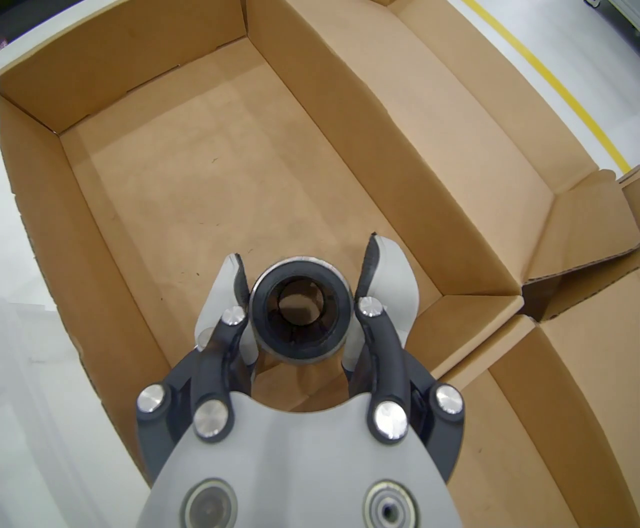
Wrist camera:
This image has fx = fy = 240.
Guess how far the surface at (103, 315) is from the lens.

Roughly 0.139 m

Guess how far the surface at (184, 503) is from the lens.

Roughly 0.043 m

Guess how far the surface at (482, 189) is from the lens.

Roughly 0.145 m

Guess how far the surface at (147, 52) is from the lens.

Roughly 0.187 m

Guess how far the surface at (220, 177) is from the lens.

Roughly 0.196 m

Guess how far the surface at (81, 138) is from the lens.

Roughly 0.196 m

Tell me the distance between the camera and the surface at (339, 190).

Roughly 0.198 m

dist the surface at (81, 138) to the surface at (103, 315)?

Roughly 0.170 m

